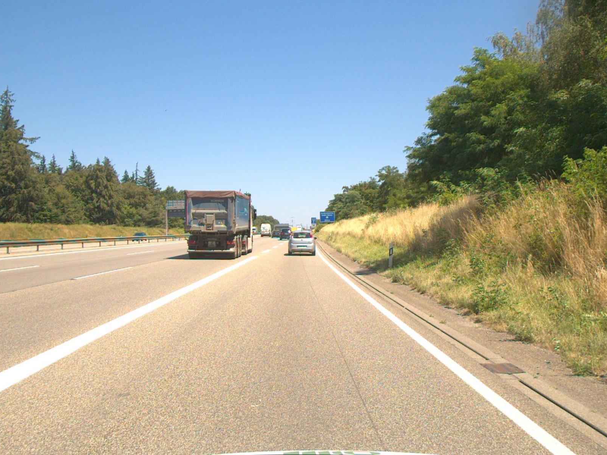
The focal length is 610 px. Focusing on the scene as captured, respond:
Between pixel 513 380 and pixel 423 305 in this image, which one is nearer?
pixel 513 380

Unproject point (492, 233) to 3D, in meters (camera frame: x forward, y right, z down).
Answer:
(15.85, 4.87, 0.15)

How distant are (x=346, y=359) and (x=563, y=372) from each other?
2.39 meters

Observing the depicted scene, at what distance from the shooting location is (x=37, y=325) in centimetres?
946

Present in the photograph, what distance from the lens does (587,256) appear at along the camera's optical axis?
11.1 m

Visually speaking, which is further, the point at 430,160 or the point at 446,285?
the point at 430,160

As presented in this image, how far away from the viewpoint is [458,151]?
38671 millimetres

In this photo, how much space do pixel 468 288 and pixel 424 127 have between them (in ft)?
114

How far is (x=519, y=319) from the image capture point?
9.64m

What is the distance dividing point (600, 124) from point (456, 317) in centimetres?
942

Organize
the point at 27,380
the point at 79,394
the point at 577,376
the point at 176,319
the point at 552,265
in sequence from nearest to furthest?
the point at 79,394, the point at 27,380, the point at 577,376, the point at 176,319, the point at 552,265

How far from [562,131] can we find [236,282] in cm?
1384

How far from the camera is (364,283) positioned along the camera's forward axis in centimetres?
1782

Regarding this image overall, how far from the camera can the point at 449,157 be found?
39981mm

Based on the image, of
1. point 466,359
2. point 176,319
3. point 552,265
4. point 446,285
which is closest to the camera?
point 466,359

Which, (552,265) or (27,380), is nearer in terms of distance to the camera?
(27,380)

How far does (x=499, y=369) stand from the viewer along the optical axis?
690cm

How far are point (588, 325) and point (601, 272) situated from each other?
92 cm

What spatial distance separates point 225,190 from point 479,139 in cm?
1625

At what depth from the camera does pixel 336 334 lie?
29.4ft

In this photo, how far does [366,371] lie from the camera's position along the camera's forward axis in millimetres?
6707

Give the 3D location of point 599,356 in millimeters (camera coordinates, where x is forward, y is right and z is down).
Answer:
(6987, 3357, 1400)

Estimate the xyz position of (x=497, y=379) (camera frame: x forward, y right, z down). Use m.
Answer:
(6.50, 2.05, 1.53)
